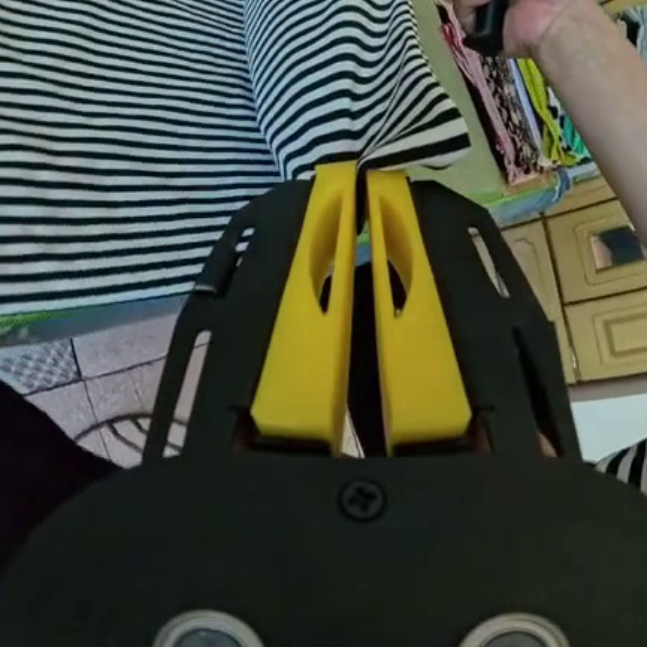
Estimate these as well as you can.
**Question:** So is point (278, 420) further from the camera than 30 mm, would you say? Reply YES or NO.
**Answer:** YES

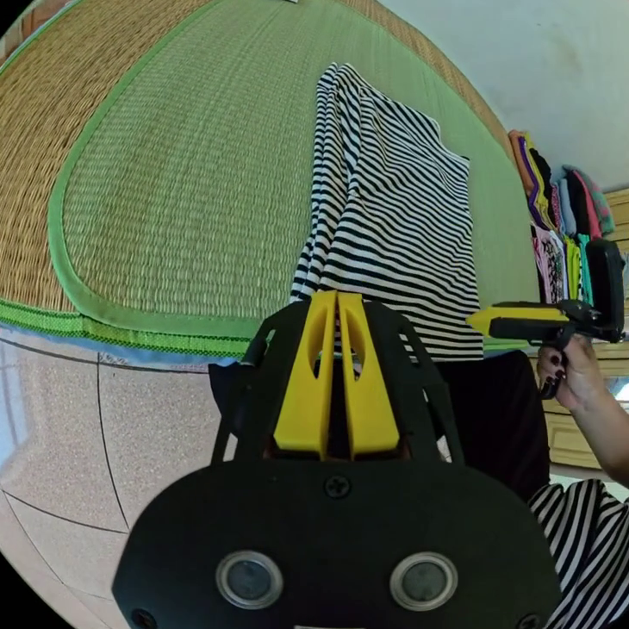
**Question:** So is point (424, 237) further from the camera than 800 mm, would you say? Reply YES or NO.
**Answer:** NO

